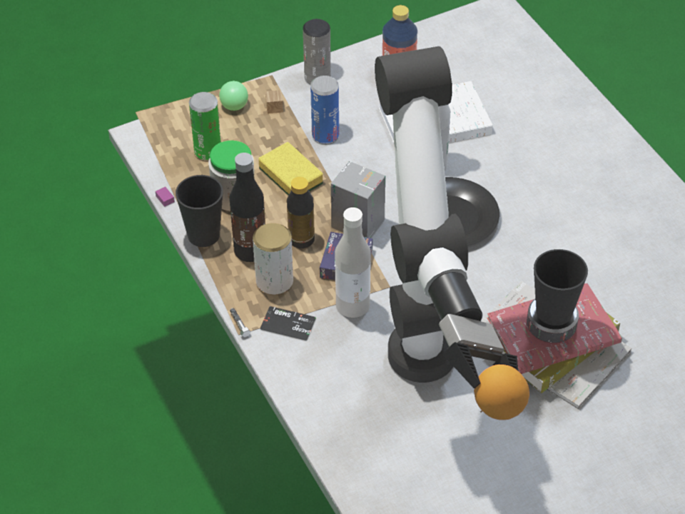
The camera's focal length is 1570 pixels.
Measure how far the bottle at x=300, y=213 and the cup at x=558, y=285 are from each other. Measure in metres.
About 0.47 m.

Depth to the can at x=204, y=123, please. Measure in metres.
About 2.90 m.

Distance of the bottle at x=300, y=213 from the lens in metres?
About 2.76 m.

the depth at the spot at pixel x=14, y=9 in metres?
About 4.40 m.

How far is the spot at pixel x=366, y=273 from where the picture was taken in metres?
About 2.65 m.

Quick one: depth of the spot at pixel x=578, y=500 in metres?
About 2.48 m.

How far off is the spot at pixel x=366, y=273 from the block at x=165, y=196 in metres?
About 0.46 m.

